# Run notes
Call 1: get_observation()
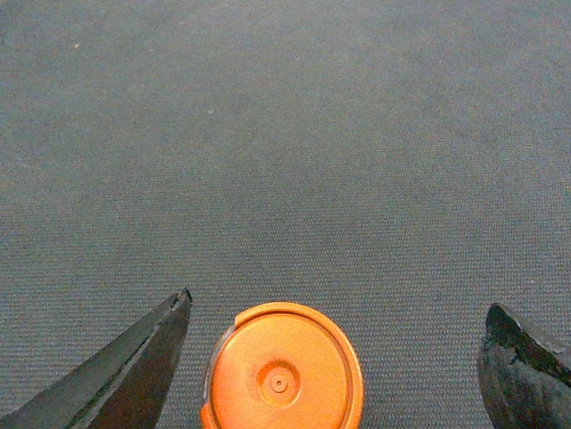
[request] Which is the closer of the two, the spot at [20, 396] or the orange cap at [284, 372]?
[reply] The closer one is the orange cap at [284, 372].
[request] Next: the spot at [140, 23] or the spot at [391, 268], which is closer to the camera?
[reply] Closer: the spot at [391, 268]
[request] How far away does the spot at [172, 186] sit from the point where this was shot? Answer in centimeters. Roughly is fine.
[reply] 24 cm or so.
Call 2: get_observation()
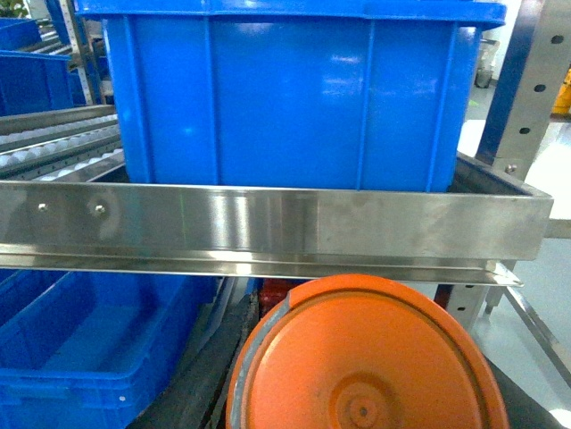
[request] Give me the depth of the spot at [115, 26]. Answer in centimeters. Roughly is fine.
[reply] 29 cm, roughly.
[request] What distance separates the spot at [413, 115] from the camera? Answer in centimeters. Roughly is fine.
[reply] 31 cm, roughly.
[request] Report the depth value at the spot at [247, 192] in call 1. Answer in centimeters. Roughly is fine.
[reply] Close to 24 cm.
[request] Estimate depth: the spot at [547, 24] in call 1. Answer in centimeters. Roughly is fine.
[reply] Maybe 34 cm.
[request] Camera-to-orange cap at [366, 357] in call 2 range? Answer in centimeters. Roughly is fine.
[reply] Somewhere near 6 cm.
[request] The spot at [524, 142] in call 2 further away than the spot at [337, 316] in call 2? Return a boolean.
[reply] true
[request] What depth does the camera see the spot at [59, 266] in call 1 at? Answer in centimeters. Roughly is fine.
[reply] The depth is 21 cm.
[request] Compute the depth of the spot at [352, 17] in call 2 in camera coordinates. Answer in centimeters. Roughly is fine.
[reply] About 28 cm.
